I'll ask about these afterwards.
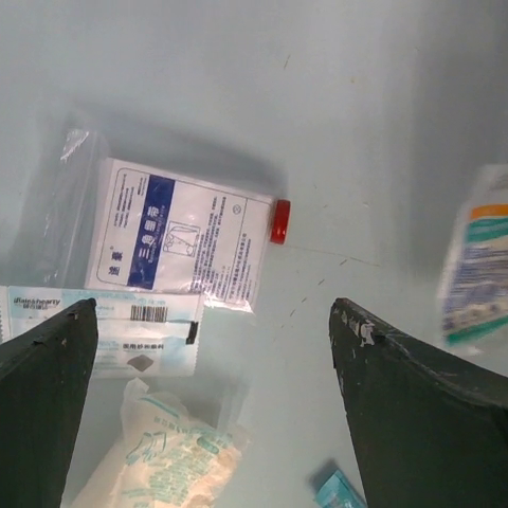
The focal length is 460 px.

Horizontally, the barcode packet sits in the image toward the left.
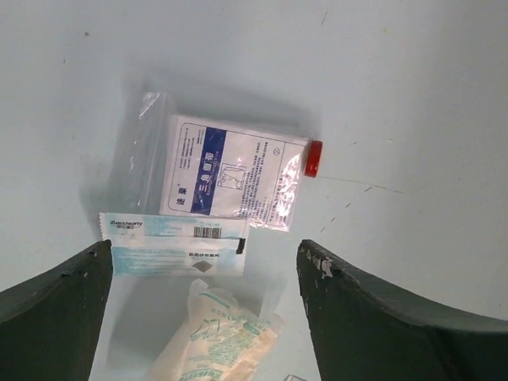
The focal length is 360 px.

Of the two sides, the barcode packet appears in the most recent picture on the left.
